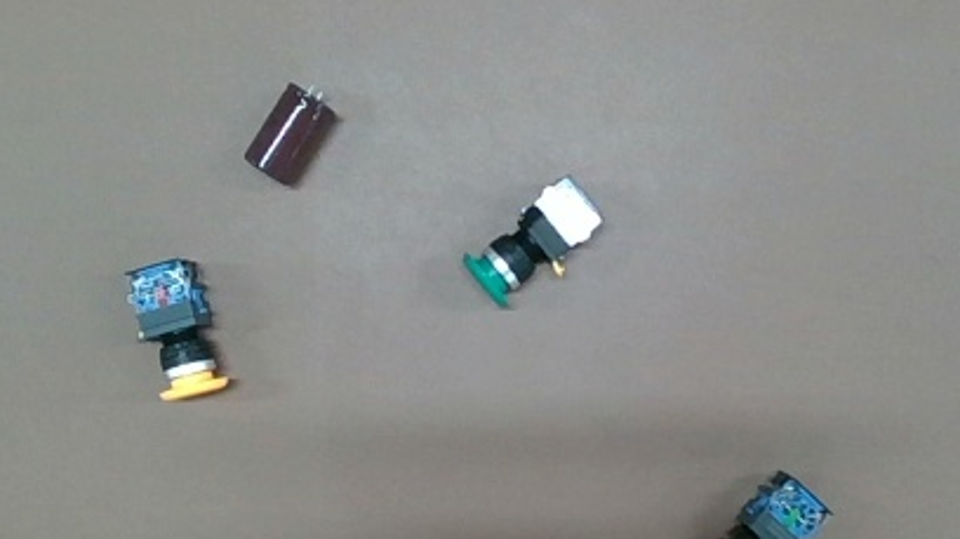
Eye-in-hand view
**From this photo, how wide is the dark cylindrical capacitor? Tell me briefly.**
A grasp on the dark cylindrical capacitor requires a jaw opening of about 3.2 cm.

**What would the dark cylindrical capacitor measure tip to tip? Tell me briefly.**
The overall length of the dark cylindrical capacitor works out to 5.3 cm.

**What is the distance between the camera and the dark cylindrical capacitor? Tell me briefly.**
The distance from the camera to the dark cylindrical capacitor is 51.1 cm.

